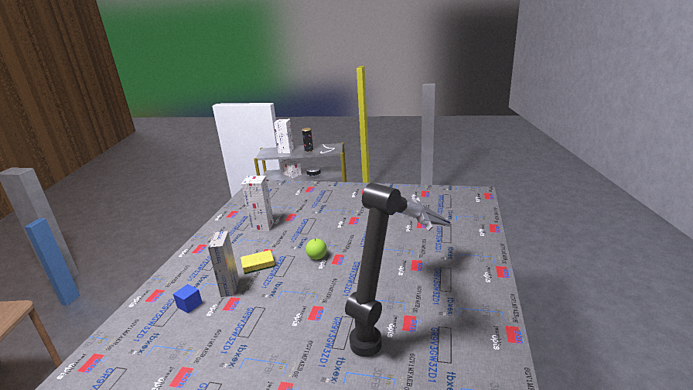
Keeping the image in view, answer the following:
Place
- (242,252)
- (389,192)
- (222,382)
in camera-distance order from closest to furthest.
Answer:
1. (389,192)
2. (222,382)
3. (242,252)

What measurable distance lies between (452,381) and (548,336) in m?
1.350

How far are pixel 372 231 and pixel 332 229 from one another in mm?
658

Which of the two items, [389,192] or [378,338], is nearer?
[389,192]

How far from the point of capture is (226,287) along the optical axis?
4.125 ft

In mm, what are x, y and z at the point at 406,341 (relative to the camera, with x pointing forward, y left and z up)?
(1063, -155, -378)

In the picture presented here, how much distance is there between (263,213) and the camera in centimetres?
158.0

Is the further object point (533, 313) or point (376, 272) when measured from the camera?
point (533, 313)

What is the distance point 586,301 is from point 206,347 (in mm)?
2031

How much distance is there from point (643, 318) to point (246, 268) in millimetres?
2021

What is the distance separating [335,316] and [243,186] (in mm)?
635

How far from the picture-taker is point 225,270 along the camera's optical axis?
123.0cm

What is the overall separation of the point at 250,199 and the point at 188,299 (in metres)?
0.466

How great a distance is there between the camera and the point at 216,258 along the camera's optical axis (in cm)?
120.9

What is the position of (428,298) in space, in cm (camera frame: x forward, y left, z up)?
(120.5, -23.9, -30.2)

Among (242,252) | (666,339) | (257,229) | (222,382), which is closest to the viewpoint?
(222,382)

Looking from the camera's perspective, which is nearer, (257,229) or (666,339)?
(257,229)

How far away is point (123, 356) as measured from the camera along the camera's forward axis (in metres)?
1.083

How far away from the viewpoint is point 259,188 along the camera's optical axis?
153.3 centimetres

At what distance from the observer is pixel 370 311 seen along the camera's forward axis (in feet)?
3.168

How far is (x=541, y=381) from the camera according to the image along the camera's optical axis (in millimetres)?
1806

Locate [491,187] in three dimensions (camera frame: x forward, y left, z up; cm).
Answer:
(182.4, -64.2, 3.3)

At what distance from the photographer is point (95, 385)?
3.295 ft
